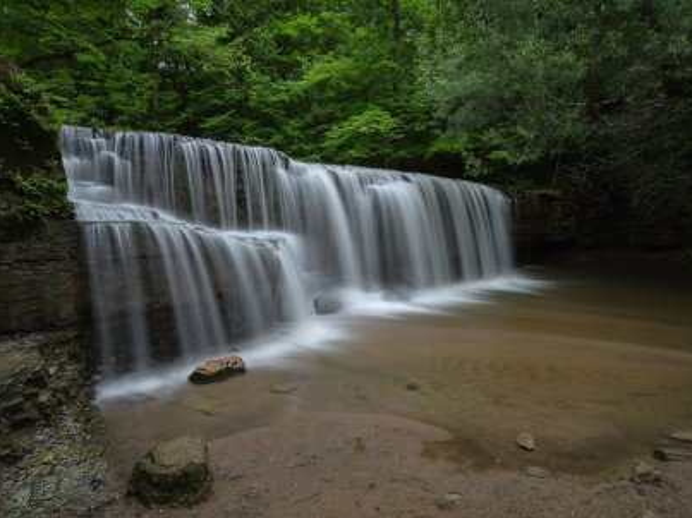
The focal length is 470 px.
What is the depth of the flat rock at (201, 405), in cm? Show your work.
Opposite edges: (180, 399), (217, 412)
Actual size: about 35.1 cm
Size in the image = sqrt((217 - 180)^2 + (412 - 399)^2) = 39 px
Distance = focal length * actual size / size in the image = 470 * 35.1 / 39 = 423.0 cm
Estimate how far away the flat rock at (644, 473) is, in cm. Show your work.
Opposite edges: (630, 475), (662, 477)
Actual size: about 19.5 cm
Size in the image = sqrt((662 - 630)^2 + (477 - 475)^2) = 32 px
Distance = focal length * actual size / size in the image = 470 * 19.5 / 32 = 286.4 cm
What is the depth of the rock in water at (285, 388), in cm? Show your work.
Opposite edges: (270, 389), (297, 387)
Actual size: about 25.7 cm
Size in the image = sqrt((297 - 270)^2 + (389 - 387)^2) = 27 px
Distance = focal length * actual size / size in the image = 470 * 25.7 / 27 = 447.4 cm
